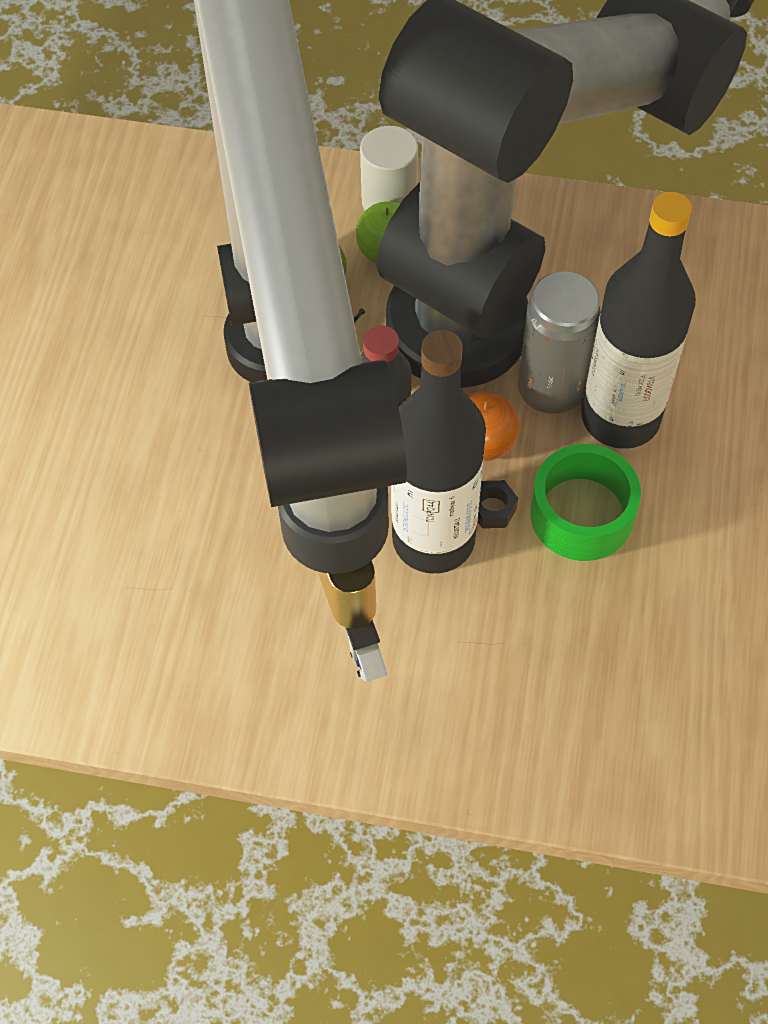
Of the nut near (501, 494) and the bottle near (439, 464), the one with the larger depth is the nut.
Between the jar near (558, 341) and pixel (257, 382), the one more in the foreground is pixel (257, 382).
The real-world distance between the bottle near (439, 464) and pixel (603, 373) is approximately 0.22 metres.
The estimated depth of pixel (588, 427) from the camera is 1.41 metres.
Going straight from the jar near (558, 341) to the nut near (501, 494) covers 0.15 metres.
